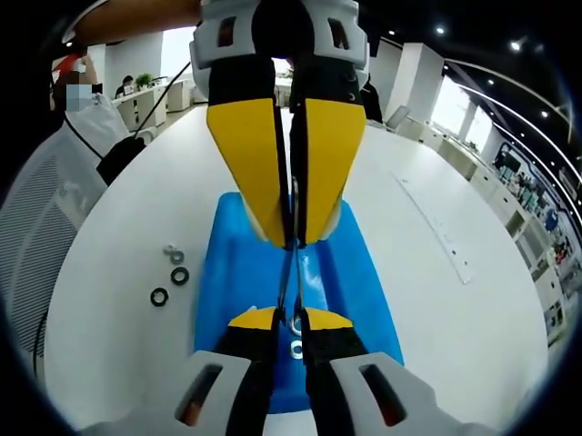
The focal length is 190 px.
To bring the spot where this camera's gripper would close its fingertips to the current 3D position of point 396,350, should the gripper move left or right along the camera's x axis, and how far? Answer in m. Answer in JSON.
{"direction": "right", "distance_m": 0.061}

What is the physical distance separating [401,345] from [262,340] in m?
0.152

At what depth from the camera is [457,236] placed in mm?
274

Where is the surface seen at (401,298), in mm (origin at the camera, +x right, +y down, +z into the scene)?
(118, 84, 175)

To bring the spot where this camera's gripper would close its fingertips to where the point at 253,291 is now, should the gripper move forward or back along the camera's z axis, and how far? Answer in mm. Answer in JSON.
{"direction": "forward", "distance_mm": 32}

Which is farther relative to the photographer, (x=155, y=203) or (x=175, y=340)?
(x=155, y=203)

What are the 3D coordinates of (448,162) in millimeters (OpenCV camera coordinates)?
(2392, -916, 2141)

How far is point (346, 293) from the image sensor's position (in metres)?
0.157

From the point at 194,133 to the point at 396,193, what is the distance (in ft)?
1.545

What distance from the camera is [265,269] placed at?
0.175 metres

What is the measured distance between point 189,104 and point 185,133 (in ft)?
14.252

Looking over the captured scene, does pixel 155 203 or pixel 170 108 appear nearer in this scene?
pixel 155 203

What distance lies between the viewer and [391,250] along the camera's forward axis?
22.3cm

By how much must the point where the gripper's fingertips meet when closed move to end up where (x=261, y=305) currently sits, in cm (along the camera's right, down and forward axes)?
(-3.1, 0.9, 2.4)

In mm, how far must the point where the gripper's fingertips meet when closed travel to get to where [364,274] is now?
56

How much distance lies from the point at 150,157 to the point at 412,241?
49.2 centimetres

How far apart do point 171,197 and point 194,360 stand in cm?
23.7

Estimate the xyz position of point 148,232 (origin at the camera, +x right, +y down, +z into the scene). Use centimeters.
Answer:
(-17.0, 1.2, 17.8)

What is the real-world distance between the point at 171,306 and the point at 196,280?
36mm

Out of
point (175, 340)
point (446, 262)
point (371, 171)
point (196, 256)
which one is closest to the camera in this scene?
point (175, 340)

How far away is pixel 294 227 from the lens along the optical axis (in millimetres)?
64

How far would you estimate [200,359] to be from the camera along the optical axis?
1.91 inches

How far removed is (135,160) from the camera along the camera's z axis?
283 mm

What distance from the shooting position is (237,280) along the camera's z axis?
16.3 centimetres

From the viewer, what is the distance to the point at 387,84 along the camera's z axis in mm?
3134

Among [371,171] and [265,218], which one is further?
[371,171]

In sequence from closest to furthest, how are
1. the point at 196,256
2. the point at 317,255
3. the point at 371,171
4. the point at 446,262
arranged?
the point at 196,256 < the point at 317,255 < the point at 446,262 < the point at 371,171
